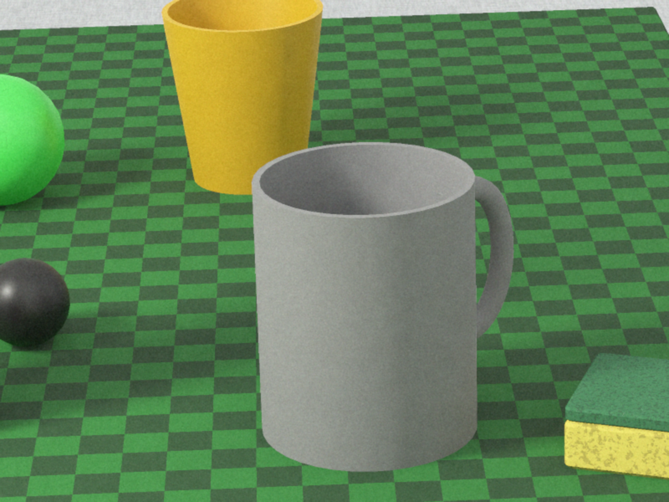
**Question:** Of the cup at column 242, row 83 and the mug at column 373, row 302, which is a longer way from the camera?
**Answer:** The cup

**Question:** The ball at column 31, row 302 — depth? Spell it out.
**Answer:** Forty-six inches

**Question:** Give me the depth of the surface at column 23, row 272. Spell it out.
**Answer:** Forty-seven inches

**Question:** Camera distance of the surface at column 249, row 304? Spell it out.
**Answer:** Forty-nine inches

